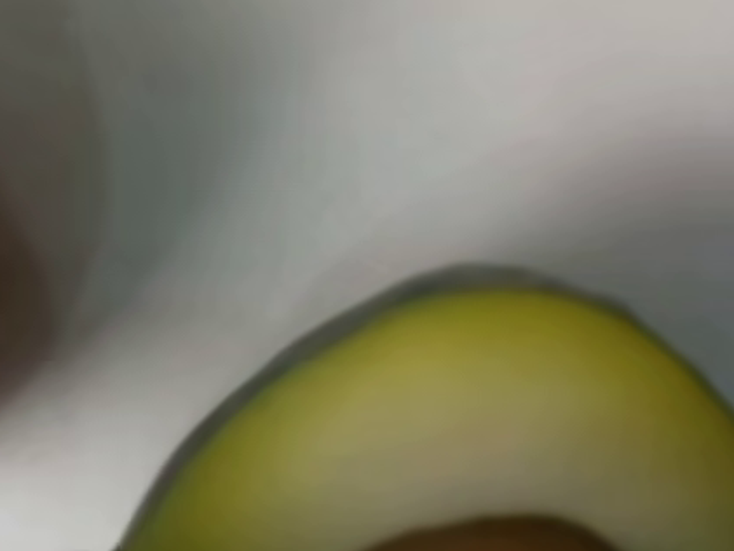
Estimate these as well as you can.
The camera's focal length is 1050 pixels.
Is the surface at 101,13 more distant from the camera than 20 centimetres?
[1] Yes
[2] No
2
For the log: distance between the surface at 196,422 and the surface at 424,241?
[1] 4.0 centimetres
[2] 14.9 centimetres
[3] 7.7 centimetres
1
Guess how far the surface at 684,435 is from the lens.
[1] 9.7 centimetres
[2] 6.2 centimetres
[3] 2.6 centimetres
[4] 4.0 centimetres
1
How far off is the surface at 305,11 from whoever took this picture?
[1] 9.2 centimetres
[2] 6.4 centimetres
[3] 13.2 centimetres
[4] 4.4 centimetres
3
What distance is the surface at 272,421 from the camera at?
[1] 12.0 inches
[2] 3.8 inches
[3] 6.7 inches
2
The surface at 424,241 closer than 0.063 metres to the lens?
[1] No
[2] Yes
1
